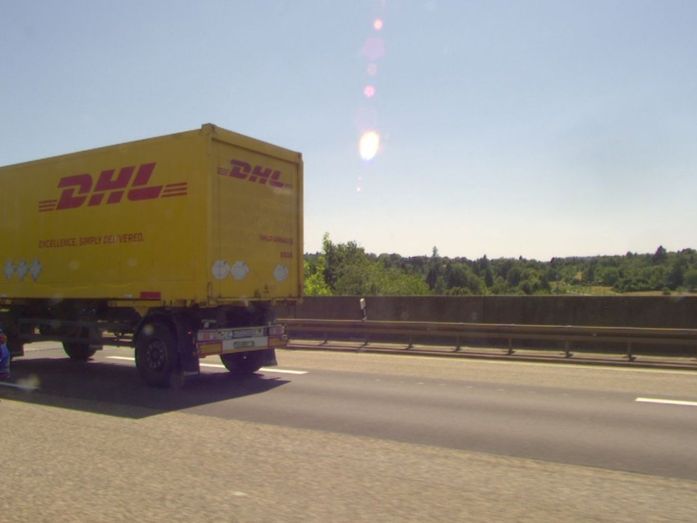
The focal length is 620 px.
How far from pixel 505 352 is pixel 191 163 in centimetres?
886

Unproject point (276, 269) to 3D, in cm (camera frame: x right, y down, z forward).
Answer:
(-126, 14, 1085)

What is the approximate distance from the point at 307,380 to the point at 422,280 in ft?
175

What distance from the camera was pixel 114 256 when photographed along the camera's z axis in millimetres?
10750

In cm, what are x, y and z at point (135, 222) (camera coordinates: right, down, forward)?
(-360, -63, 1050)

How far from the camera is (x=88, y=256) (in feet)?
36.6

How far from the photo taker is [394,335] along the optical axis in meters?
17.6

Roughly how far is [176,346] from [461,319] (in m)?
8.87

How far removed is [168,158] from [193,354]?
306cm

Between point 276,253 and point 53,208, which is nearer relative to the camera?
point 276,253

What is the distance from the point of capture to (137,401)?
8693mm

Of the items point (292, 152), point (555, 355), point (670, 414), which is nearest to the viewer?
point (670, 414)

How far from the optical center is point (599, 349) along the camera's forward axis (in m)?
14.8

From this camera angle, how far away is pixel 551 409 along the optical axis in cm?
828

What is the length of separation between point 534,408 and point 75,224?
847 centimetres

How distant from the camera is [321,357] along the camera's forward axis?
15.0 meters

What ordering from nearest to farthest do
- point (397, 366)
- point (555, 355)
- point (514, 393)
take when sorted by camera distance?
point (514, 393)
point (397, 366)
point (555, 355)

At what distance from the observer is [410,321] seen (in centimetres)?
1740

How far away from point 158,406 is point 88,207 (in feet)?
14.6

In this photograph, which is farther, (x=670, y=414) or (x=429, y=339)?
(x=429, y=339)

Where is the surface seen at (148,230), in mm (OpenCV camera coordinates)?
(-3337, -484, 10338)

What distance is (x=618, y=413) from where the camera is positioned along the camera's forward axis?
800 cm
